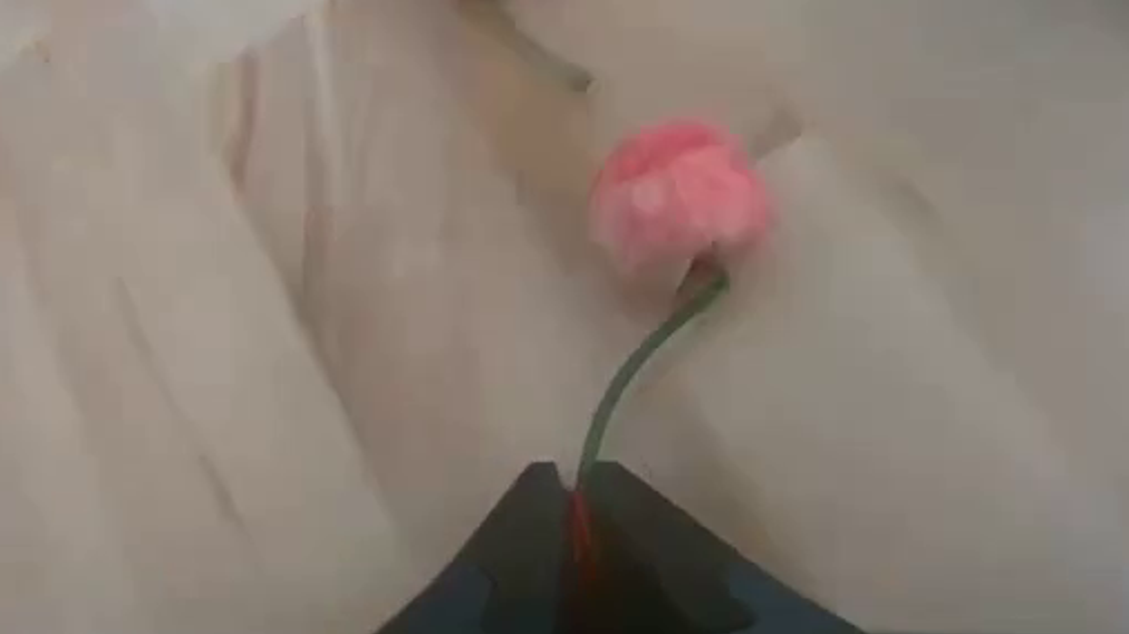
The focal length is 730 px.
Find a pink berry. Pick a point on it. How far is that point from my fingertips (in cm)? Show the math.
Where the fingertips would meet: pixel (579, 484), depth ≈ 10.9 cm
Pink berry: pixel (681, 190), depth ≈ 10.2 cm
Ahead = object depth - fingertip depth = 10.2 - 10.9 = -0.7 cm
Right of the fingertips ≈ 1.4 cm
Down from the fingertips ≈ -4.2 cm
Straight-line distance = sqrt(ahead^2 + right^2 + down^2) = sqrt((-0.7)^2 + 1.4^2 + (-4.2)^2) = 4.5 cm
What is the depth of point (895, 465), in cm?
10.6
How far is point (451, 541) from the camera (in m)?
0.115
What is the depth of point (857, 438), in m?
0.108
